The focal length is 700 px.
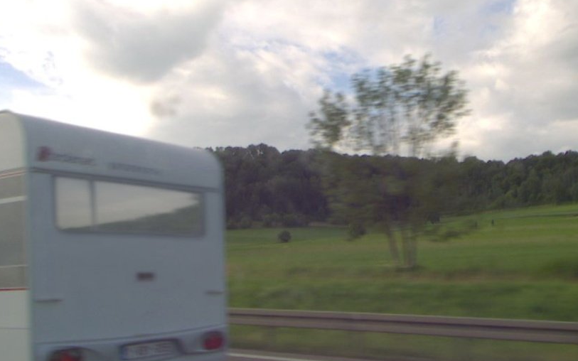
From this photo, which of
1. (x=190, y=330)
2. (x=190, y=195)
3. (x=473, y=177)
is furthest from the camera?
(x=473, y=177)

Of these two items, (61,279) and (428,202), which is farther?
(428,202)

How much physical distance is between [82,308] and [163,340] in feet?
1.92

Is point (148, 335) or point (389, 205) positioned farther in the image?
point (389, 205)

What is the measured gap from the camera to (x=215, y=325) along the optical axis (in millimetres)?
4749

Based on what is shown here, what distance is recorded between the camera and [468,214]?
31.1 metres

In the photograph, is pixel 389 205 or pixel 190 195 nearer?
pixel 190 195

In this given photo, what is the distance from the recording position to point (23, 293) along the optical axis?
16.0ft

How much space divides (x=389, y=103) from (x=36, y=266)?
1053 inches

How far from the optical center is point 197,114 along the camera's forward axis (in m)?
5.02

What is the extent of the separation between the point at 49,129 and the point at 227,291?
5.18 feet

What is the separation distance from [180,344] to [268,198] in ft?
4.80

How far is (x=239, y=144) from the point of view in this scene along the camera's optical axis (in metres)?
5.22

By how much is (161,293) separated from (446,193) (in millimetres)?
27081

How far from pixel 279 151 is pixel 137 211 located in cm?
170

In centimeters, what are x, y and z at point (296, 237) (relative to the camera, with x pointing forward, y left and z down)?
(572, -7, 45)

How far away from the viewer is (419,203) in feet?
108

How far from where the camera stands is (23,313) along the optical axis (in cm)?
483

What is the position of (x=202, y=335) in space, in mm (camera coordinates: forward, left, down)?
(4621, 568, 994)

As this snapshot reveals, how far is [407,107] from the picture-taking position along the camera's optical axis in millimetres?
29784

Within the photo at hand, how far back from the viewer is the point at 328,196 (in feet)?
112

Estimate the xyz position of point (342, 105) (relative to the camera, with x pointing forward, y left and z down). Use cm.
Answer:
(3064, -236, -310)

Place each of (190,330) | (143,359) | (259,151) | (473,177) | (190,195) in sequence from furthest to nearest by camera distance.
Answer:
(473,177) → (259,151) → (190,195) → (190,330) → (143,359)
